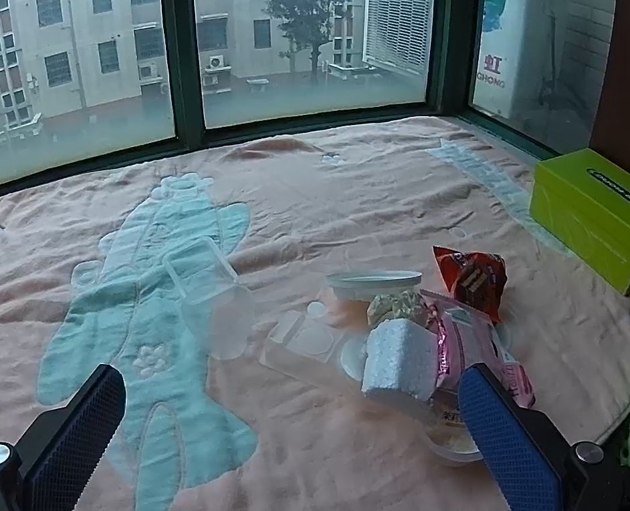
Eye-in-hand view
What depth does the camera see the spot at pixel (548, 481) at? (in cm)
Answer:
6.4 centimetres.
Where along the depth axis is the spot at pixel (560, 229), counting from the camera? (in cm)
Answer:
50.8 centimetres.
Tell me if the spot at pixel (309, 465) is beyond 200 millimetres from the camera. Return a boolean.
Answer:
True
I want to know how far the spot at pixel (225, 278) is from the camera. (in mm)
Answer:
442 millimetres.
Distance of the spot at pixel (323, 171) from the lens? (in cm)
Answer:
66.4 centimetres.
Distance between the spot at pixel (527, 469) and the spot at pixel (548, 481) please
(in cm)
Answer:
0.9 centimetres.
